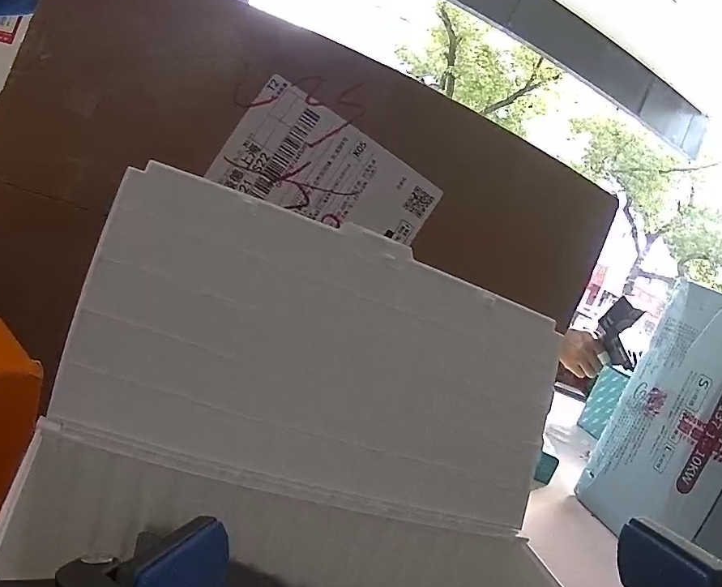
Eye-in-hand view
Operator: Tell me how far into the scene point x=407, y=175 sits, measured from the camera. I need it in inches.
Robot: 14.9 in.
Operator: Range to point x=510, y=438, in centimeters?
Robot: 26.5 cm.
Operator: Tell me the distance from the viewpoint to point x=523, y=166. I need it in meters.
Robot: 0.397 m.
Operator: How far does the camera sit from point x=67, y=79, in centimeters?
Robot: 30.7 cm.
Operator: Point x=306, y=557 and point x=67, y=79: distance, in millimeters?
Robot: 286 mm.
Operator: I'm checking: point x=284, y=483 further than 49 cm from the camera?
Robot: No.
